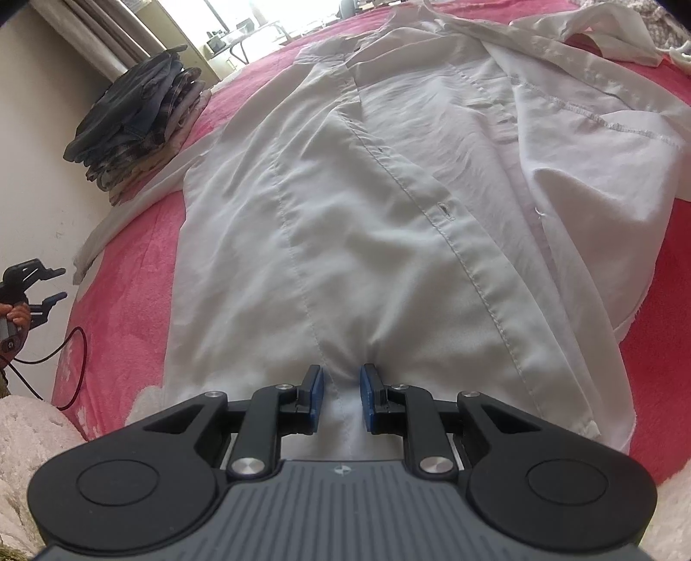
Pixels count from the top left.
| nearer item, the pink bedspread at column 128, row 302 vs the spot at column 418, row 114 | spot at column 418, row 114 |
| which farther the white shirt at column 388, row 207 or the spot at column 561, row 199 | white shirt at column 388, row 207 |
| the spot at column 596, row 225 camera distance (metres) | 0.12 |
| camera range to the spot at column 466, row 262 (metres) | 0.16 |
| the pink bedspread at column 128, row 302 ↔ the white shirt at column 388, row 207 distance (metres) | 0.28 |
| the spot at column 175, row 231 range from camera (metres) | 0.32 |
